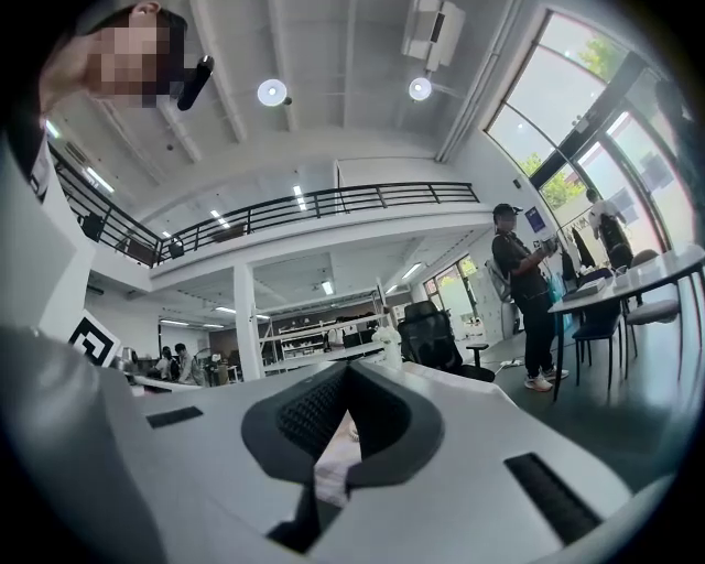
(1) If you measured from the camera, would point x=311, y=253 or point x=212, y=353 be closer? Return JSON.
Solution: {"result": "point x=311, y=253"}
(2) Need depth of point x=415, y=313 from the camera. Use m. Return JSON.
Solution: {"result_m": 1.54}
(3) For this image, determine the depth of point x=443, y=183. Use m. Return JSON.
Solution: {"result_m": 3.34}
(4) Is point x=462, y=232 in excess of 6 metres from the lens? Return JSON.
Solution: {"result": false}
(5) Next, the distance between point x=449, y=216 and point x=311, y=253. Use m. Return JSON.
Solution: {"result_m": 2.67}
